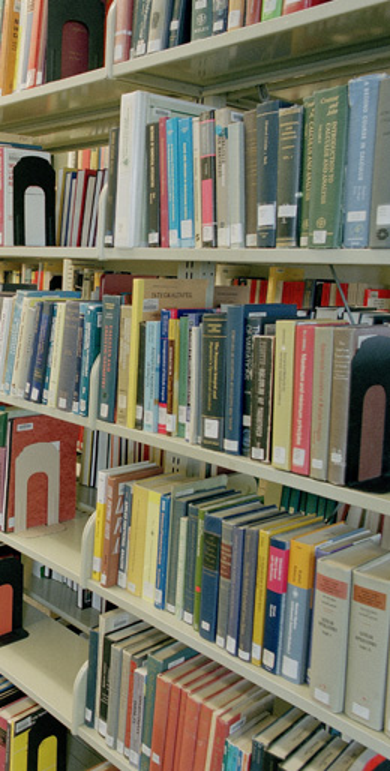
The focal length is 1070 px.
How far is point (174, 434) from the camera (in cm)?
193.9
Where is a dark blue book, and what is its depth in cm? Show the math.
Pixel: (267, 170)
Edges: (266, 246), (270, 101)
Span in pixels = sqrt((270 - 266)^2 + (246 - 101)^2) = 145 px
Actual span: about 23.2 cm
Depth = focal length * actual span / span in pixels = 1070 * 23.2 / 145 = 171.2 cm
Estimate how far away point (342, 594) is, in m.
1.616
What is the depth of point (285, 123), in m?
1.661
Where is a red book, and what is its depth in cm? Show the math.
Pixel: (302, 399)
Edges: (300, 473), (305, 324)
Span in pixels = sqrt((305 - 300)^2 + (473 - 324)^2) = 149 px
Actual span: about 23.1 cm
Depth = focal length * actual span / span in pixels = 1070 * 23.1 / 149 = 165.9 cm
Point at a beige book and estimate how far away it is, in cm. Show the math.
Pixel: (333, 621)
Edges: (323, 704), (345, 549)
Span in pixels = sqrt((345 - 323)^2 + (704 - 549)^2) = 157 px
Actual span: about 23.8 cm
Depth = focal length * actual span / span in pixels = 1070 * 23.8 / 157 = 162.2 cm
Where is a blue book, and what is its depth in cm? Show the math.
Pixel: (360, 158)
Edges: (353, 248), (366, 75)
Span in pixels = sqrt((366 - 353)^2 + (248 - 75)^2) = 173 px
Actual span: about 25.3 cm
Depth = focal length * actual span / span in pixels = 1070 * 25.3 / 173 = 156.5 cm
